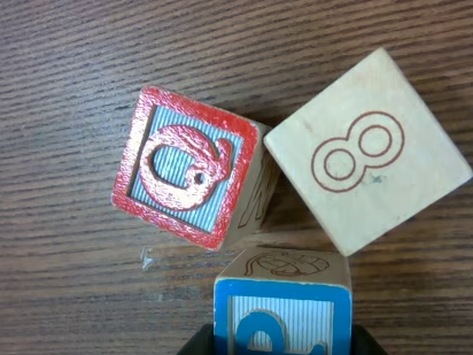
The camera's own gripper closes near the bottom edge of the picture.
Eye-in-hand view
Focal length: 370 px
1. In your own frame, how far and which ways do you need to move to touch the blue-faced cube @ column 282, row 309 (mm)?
right by 0 millimetres; up by 19 millimetres; back by 10 millimetres
